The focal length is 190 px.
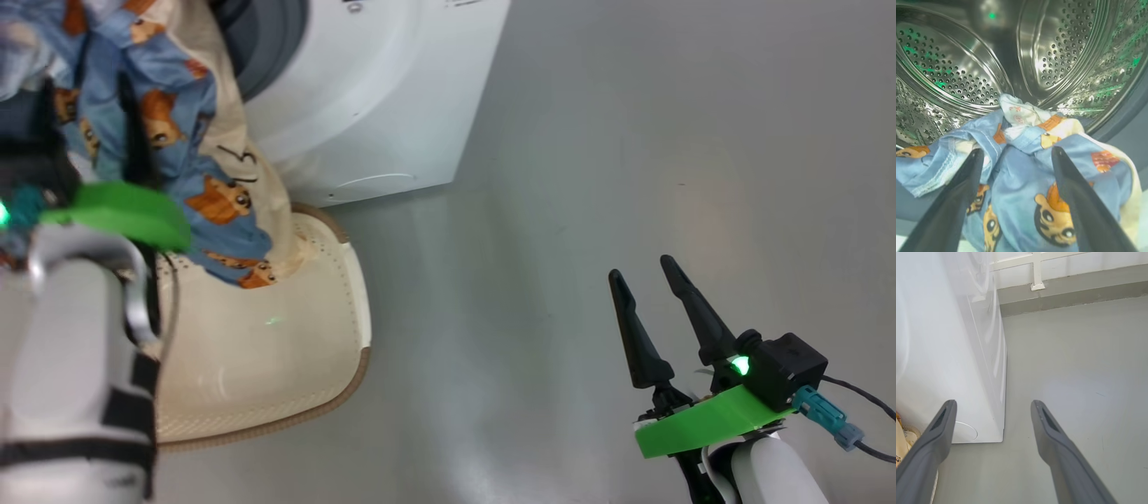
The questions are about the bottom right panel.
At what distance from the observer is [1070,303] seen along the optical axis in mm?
963

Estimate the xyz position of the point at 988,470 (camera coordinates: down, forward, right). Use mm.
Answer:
(211, 427, -76)

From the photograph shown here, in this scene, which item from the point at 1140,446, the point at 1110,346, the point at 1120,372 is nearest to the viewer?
the point at 1140,446

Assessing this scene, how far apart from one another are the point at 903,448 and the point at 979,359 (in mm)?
253

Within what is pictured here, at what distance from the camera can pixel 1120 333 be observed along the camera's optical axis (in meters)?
0.76

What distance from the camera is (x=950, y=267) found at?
0.648 feet

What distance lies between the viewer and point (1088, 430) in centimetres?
48.3

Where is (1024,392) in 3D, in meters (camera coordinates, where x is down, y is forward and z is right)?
(0.044, 0.587, 0.005)

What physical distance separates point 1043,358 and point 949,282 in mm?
524

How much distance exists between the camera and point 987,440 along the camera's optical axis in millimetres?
438

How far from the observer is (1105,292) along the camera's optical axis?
938 millimetres

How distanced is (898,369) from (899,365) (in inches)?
0.44

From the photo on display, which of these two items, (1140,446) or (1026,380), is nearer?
(1140,446)

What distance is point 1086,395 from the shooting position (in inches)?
22.08

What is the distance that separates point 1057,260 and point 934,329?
99.0 cm

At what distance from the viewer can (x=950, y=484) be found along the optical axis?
1.333 feet

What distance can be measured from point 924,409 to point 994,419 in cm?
14.0

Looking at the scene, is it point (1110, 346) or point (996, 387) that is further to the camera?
point (1110, 346)

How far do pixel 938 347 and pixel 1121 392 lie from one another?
494 mm

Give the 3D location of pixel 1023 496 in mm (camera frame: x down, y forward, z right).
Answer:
(238, 388, 2)

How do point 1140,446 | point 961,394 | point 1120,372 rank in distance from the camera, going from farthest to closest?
point 1120,372 > point 1140,446 > point 961,394

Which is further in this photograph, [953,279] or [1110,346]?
[1110,346]

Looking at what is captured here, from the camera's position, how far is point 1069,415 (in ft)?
1.70
